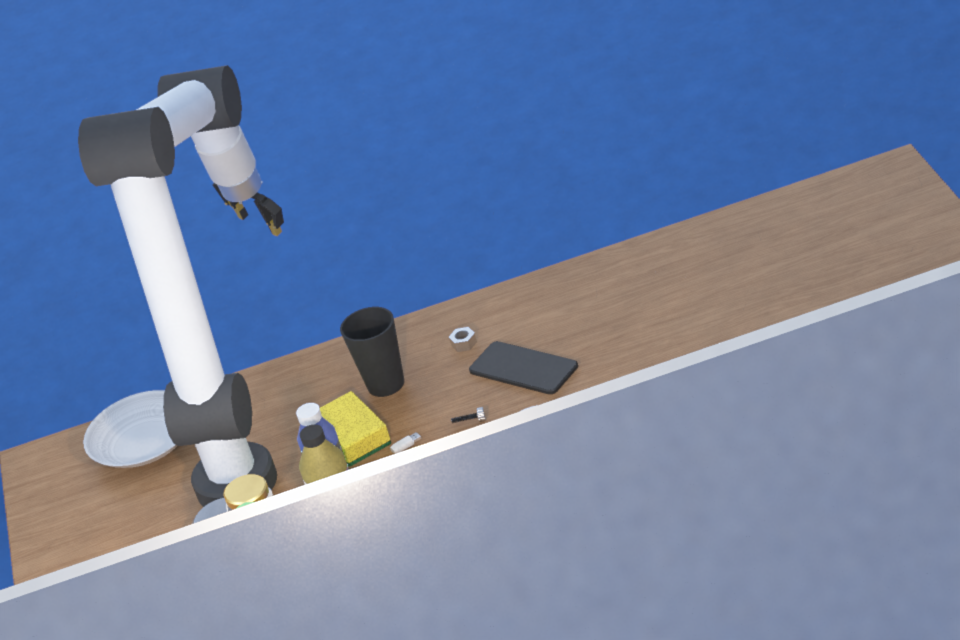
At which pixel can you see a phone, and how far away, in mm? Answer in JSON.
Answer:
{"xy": [523, 367], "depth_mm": 2913}

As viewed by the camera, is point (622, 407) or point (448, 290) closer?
point (622, 407)

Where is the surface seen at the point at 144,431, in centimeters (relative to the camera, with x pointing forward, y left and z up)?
(299.5, 47.1, -15.7)

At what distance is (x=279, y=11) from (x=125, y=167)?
3068mm

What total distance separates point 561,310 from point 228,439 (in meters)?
0.53

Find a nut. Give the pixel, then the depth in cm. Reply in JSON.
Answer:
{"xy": [462, 339], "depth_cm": 297.9}

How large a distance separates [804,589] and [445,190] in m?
2.33

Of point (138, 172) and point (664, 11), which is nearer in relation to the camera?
point (138, 172)

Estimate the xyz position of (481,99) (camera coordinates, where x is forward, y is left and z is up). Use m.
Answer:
(4.990, -0.004, 0.516)

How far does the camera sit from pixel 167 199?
2628 mm

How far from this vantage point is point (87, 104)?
5.40m

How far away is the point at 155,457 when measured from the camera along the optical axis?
2.90 metres

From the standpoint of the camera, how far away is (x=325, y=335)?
4375 millimetres

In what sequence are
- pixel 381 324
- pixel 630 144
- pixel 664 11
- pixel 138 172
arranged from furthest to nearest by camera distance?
pixel 664 11, pixel 630 144, pixel 381 324, pixel 138 172

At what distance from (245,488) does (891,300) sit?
2.783ft

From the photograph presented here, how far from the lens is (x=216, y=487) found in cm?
280.9

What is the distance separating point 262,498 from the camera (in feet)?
8.67

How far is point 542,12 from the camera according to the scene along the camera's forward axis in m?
5.26

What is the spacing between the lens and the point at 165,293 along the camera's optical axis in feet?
8.73
